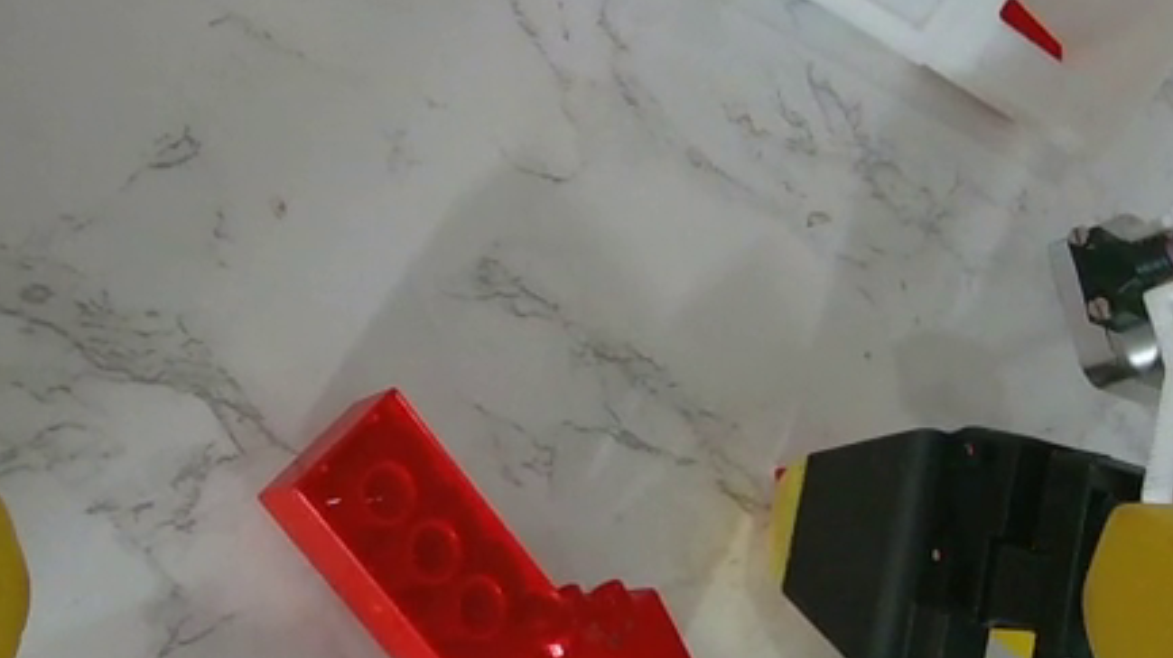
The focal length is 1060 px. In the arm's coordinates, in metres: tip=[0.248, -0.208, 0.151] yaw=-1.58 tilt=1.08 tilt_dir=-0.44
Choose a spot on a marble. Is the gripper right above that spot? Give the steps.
Marble: at (172, 90)
Where the gripper would land: (86, 611)
Offset right in the picture ≈ -0.002 m
Offset up in the picture ≈ 0.112 m
Picture right, in the arm's axes = (cos(yaw), sin(yaw)) = (cos(-1.58), sin(-1.58)) = (-0.009, -1.000)
Picture up, in the arm's axes = (-sin(yaw), cos(yaw)) = (1.000, -0.009)
Move = offset right × picture right + offset up × picture up = -0.002 × (-0.009, -1.000) + 0.112 × (1.000, -0.009) = (0.112, 0.001) m
Target = tip + move = (0.248, -0.208) + (0.112, 0.001) = (0.360, -0.207) m
Distance to move = √(0.112² + 0.001²) = 0.112 m
Lined up (within 0.02 m)? 0.112 ≥ 0.02, so no
